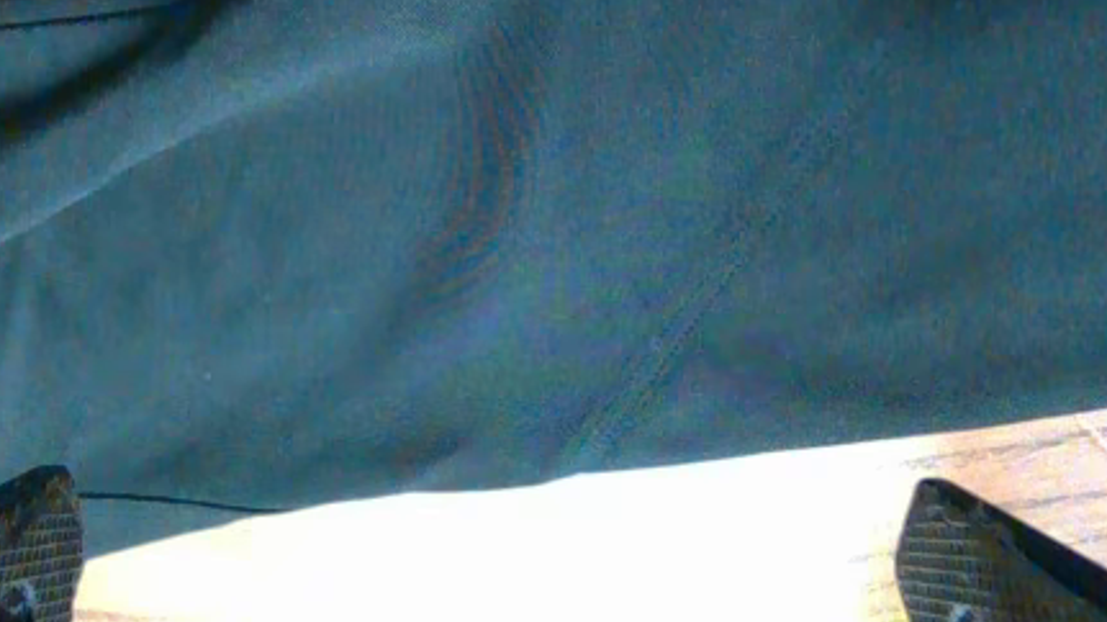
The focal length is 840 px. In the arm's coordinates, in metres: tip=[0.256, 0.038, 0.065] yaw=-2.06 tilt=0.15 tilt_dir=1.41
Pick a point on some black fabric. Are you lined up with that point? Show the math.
Black fabric: at (764, 134)
Spot straight below the gripper: (547, 235)
Offset right in the picture ≈ 0.037 m
Offset up in the picture ≈ 0.023 m
Picture right, in the arm's axes = (cos(yaw), sin(yaw)) = (cos(-2.06), sin(-2.06)) = (-0.470, -0.883)
Picture up, in the arm's axes = (-sin(yaw), cos(yaw)) = (0.883, -0.470)
Move = offset right × picture right + offset up × picture up = 0.037 × (-0.470, -0.883) + 0.023 × (0.883, -0.470) = (0.003, -0.043) m
New position = tip + move = (0.256, 0.038) + (0.003, -0.043) = (0.259, -0.005) m
Length of the move = √(0.003² + (-0.043)²) = 0.043 m
Lined up (within 0.02 m)? 0.043 ≥ 0.02, so no
